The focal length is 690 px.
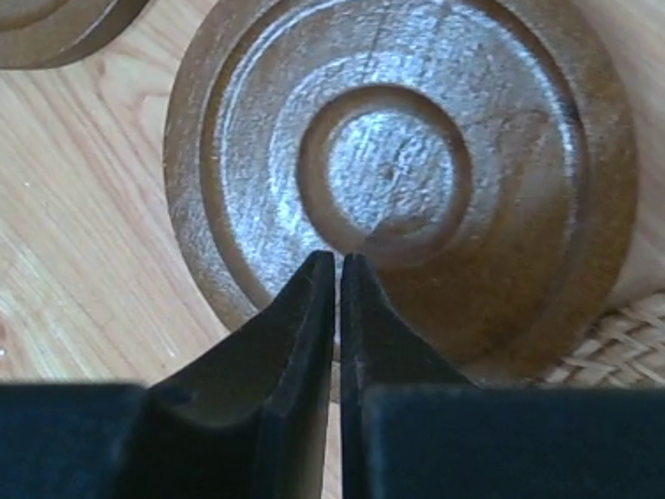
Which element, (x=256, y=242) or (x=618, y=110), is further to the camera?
(x=256, y=242)

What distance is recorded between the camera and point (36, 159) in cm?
19.9

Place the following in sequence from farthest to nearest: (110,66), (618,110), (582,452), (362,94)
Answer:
1. (110,66)
2. (362,94)
3. (618,110)
4. (582,452)

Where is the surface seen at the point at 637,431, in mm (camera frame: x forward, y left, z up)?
(32, -14, -9)

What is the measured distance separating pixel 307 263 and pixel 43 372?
0.399 ft

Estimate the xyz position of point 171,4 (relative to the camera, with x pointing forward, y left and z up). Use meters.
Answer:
(0.171, 0.041, 0.062)

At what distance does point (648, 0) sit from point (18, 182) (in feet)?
0.573

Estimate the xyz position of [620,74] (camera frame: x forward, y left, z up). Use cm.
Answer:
(13.5, -5.9, 3.6)

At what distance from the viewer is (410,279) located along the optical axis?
155mm

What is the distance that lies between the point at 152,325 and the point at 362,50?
100mm

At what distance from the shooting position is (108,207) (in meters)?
0.194

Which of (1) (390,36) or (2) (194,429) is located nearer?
(2) (194,429)

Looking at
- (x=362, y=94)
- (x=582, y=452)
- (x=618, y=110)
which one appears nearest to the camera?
(x=582, y=452)

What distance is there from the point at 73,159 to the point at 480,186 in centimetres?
11.6

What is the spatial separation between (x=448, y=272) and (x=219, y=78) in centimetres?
7.0

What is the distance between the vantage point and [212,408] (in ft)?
0.236

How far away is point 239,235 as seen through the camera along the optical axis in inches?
6.63

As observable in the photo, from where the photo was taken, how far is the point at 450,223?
14.9 centimetres

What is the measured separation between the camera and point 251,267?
16.9 cm

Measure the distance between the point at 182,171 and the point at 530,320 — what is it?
8.9 cm

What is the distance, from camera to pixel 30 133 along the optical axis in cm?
19.8

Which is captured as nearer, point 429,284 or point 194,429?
point 194,429

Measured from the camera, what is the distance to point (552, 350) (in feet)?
0.480
